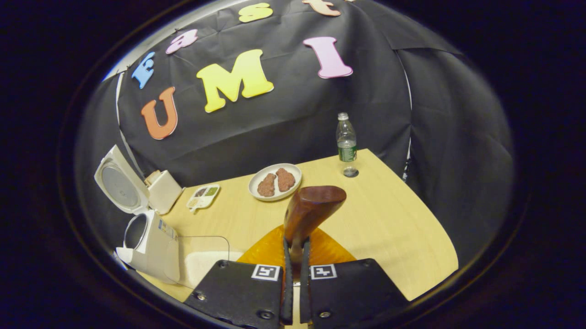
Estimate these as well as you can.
### What's the camera's distance to the brown wooden spoon near x=307, y=214 in cm?
7.7

### camera to the desk near x=380, y=228 distance pls
Give it in cm.
26.1

### Going by depth from the camera, is point x=250, y=254 the nearer one relative to point x=202, y=241? Yes or no?
yes

### What's the camera's distance to point x=239, y=165 in cm?
71.7

### What's the z-distance of point x=181, y=191 from the camera in cm?
64.0

### How far into the scene is point x=207, y=143, counting from the camera in cm?
65.1

### Depth-wise, point x=279, y=219 or point x=398, y=141: which comes first?
point x=279, y=219

